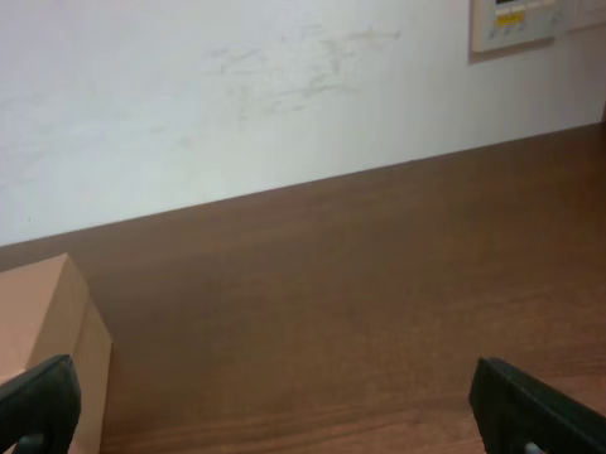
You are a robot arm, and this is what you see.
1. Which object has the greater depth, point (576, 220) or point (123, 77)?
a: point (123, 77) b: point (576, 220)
a
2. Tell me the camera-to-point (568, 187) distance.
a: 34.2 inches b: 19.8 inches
b
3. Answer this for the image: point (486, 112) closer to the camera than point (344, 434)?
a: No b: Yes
a
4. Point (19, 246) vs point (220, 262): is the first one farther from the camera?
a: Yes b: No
a
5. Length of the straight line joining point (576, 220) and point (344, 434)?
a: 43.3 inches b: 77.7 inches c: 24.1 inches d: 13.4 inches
d
